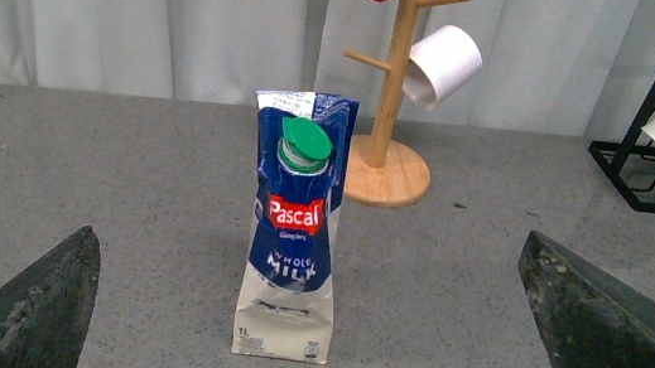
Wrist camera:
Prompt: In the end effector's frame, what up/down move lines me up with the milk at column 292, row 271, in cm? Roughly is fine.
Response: The up/down offset of the milk at column 292, row 271 from the tool axis, in the gripper frame, is 15 cm down.

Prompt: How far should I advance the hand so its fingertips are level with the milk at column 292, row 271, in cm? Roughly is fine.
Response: Counting only the direction the gripper points, the milk at column 292, row 271 is ahead of the jaw tips by 15 cm.

